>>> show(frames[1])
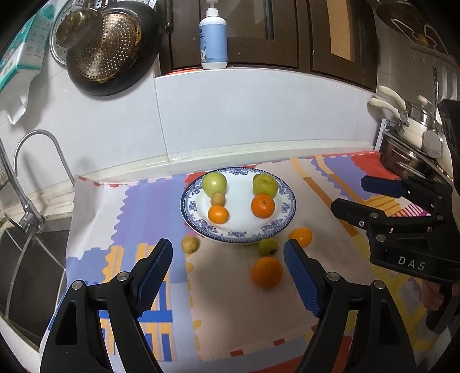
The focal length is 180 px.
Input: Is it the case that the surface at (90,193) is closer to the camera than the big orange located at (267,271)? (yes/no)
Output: no
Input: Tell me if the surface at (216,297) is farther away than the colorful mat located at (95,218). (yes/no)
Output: no
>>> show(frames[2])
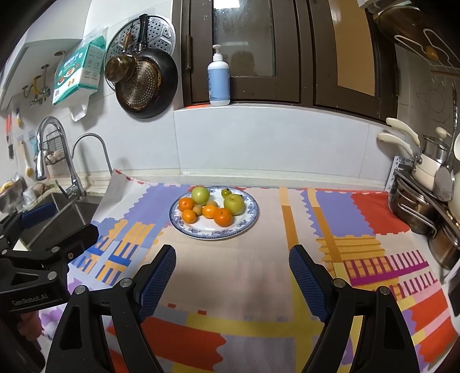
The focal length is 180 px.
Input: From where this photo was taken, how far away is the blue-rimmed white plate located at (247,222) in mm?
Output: 388
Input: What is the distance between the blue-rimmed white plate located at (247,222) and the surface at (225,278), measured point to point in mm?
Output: 145
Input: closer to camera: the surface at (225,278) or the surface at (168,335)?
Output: surface at (168,335)
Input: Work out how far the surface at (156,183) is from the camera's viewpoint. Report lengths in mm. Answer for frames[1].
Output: 399
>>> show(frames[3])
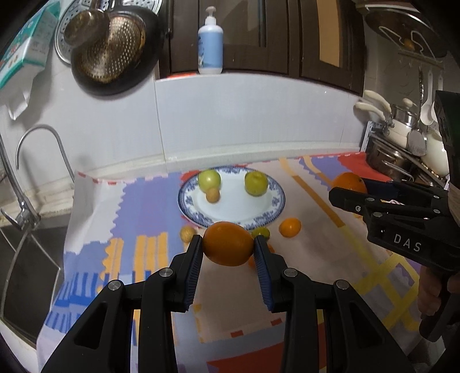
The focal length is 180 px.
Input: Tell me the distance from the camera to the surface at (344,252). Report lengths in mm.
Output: 245
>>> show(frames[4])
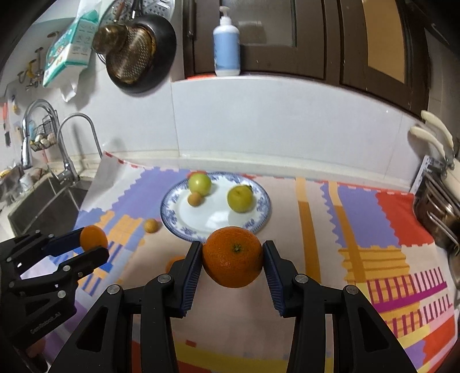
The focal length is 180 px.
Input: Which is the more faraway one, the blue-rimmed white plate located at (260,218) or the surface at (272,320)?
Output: blue-rimmed white plate located at (260,218)
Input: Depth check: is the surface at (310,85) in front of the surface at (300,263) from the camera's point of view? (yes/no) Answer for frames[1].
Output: no
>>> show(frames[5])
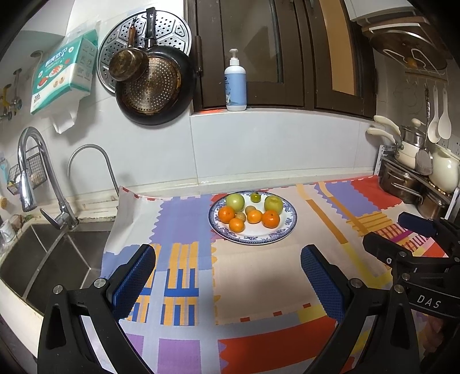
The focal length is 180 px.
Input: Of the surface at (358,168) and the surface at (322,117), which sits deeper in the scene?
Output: surface at (358,168)
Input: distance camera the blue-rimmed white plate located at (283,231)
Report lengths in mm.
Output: 369
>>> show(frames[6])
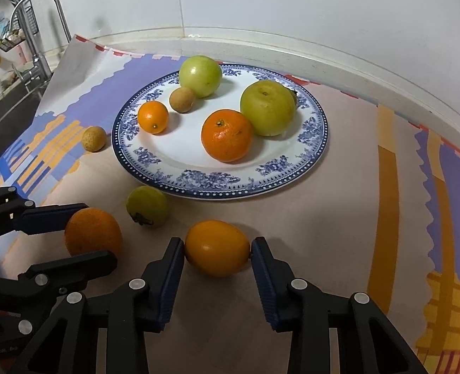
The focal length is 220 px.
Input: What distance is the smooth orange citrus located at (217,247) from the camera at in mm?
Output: 110
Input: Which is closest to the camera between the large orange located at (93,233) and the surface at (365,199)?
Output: large orange located at (93,233)
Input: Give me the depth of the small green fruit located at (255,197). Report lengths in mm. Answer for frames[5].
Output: 487
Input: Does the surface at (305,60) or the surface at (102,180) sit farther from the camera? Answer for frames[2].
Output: surface at (102,180)
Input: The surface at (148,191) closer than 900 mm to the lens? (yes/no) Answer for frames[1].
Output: yes
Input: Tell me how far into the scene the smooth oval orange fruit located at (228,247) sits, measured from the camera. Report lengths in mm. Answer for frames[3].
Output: 111
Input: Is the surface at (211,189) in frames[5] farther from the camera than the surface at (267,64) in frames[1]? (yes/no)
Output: yes
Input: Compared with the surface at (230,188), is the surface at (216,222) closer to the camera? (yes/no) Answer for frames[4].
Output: yes
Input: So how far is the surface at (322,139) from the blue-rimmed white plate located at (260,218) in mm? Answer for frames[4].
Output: 241
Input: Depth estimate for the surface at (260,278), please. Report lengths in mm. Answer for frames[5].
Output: 282
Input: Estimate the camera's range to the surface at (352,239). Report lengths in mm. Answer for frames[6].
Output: 138
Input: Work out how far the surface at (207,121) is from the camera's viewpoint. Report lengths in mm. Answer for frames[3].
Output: 399
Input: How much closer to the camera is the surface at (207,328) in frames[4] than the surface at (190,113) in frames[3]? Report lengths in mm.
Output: 202
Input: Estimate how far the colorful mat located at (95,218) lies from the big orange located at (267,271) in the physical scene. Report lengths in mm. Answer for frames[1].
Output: 376
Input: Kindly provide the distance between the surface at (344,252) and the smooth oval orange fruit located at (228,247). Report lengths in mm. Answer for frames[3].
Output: 249
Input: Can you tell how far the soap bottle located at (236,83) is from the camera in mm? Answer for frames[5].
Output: 405
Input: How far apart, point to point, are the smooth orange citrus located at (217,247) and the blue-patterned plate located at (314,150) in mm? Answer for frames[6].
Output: 117
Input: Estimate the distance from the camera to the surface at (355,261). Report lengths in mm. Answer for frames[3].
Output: 226
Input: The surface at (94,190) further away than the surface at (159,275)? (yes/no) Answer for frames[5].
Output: yes
